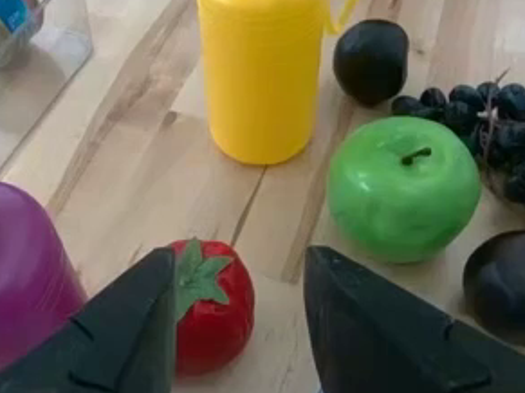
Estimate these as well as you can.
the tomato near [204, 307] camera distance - 0.274 metres
